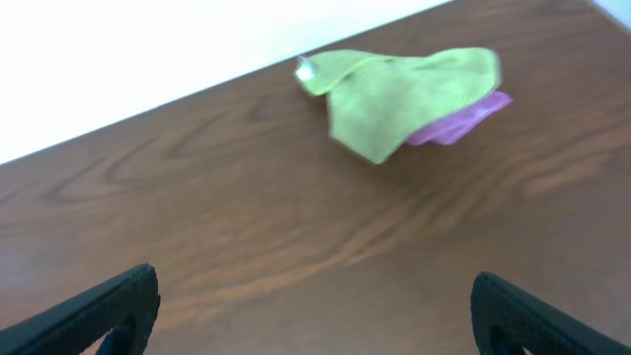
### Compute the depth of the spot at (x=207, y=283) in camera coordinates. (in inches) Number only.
15.4

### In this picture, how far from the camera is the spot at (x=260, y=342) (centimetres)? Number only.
35.4

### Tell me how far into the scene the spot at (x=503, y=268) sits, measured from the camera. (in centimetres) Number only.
35.0

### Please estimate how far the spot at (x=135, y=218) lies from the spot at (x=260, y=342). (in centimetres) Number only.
24.6

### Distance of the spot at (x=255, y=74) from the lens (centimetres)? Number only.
53.5

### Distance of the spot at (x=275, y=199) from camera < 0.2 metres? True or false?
False.

